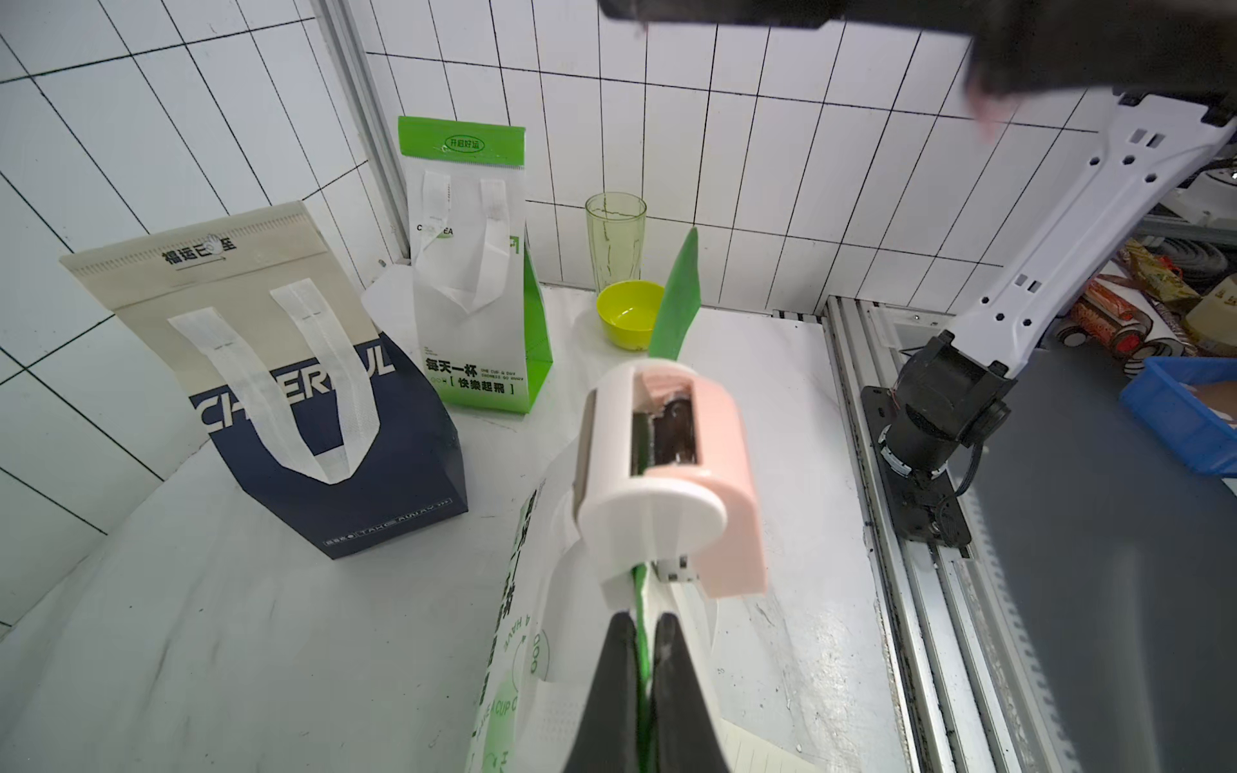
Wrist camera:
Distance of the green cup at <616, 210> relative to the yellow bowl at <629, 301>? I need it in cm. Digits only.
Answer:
11.9
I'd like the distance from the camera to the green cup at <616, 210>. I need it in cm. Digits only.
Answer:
60.9
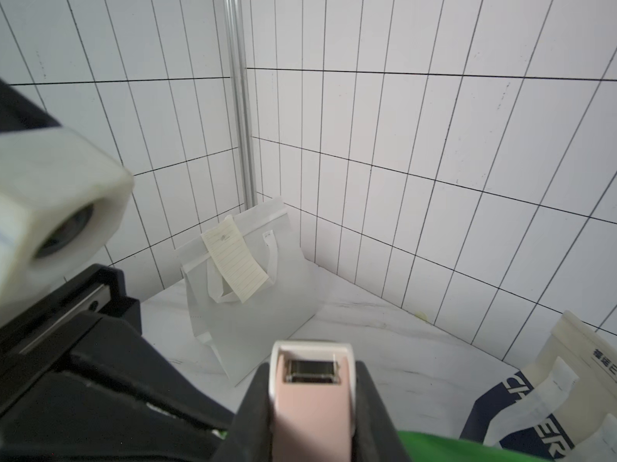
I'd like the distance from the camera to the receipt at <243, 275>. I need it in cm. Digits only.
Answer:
45.9
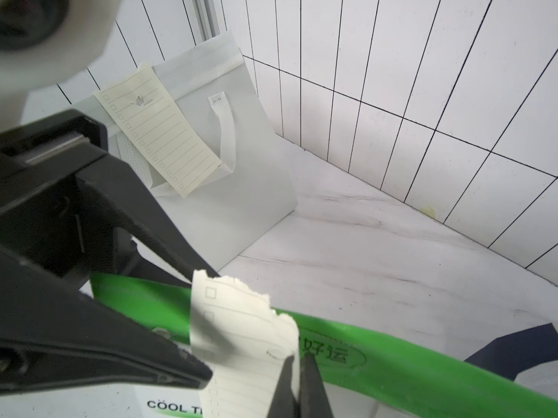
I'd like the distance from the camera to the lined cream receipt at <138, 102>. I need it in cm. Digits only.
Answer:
28.5
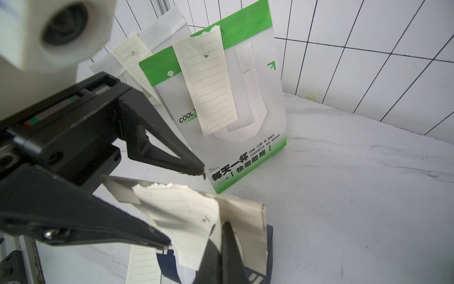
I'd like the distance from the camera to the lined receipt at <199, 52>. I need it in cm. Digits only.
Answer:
22.3
